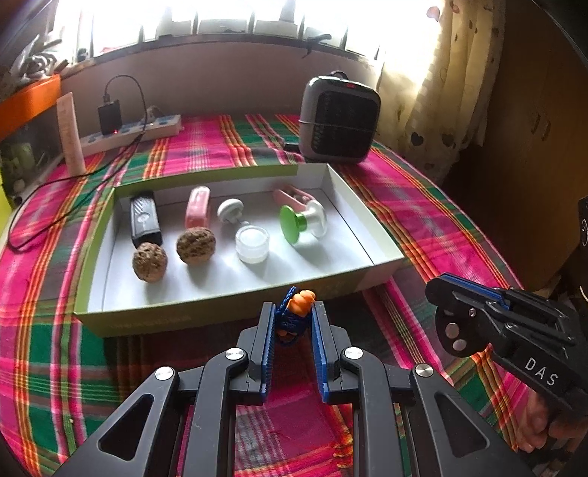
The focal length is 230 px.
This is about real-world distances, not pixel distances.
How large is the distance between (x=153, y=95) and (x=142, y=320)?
55.1 centimetres

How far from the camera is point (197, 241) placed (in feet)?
0.52

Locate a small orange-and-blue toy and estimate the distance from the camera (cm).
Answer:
(297, 309), 10.9 cm

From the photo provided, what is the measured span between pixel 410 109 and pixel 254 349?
824 millimetres

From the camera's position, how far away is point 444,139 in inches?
25.69

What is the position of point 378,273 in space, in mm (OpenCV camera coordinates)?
(64, 26, 167)

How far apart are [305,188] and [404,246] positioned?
13.1 centimetres

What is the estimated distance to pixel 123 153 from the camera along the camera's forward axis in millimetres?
304

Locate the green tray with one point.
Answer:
(383,254)

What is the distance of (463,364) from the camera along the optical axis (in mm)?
137

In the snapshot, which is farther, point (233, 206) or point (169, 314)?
point (233, 206)

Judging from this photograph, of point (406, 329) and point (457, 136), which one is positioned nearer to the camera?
point (406, 329)

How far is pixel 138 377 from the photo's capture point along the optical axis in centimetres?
10.3

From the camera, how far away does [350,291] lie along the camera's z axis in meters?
0.17

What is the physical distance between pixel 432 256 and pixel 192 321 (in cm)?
24.3

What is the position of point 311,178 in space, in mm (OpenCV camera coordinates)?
(21, -69, 262)

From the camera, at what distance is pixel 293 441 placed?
0.10m

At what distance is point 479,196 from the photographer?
76.0cm

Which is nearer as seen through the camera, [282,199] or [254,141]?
[282,199]
